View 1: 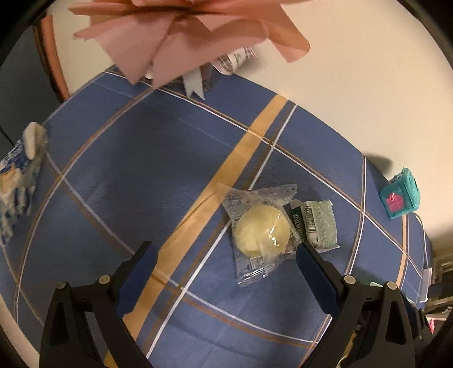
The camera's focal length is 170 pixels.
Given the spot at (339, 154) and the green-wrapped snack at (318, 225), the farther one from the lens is the spot at (339, 154).
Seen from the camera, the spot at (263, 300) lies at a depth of 163 millimeters.
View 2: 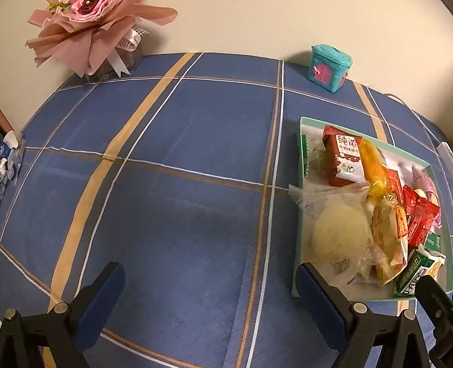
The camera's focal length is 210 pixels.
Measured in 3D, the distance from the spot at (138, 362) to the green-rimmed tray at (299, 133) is 328 millimeters.
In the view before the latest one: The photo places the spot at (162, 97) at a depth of 249 millimeters.
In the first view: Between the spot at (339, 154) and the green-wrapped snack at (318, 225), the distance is 179 millimeters.
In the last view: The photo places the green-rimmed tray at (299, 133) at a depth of 260 millimeters.
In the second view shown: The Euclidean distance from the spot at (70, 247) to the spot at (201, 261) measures 166 millimeters.
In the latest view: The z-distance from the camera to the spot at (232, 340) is 151 millimeters.
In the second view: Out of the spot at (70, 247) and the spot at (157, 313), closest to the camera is the spot at (157, 313).
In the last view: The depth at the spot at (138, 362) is 131 millimeters.
